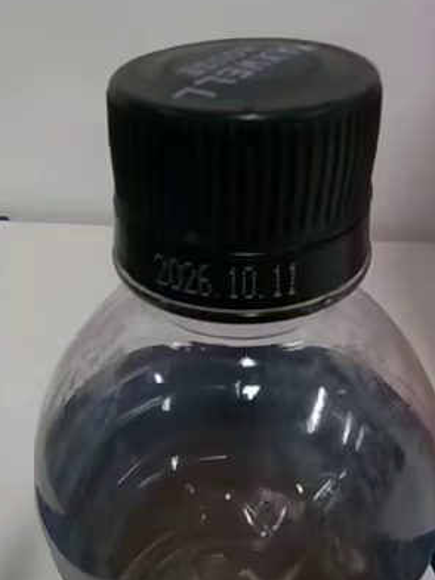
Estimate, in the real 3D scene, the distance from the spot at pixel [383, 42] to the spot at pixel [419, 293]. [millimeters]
That's roughly 139 millimeters.
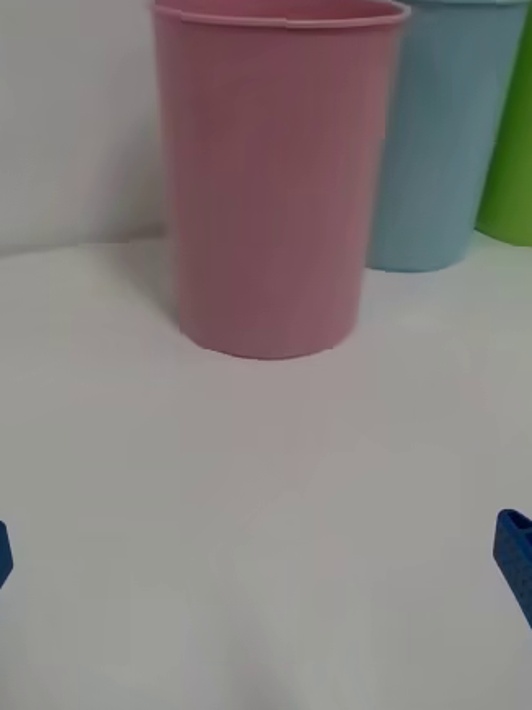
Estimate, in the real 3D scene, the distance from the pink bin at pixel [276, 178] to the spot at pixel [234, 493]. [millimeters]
That's roughly 188 millimeters.
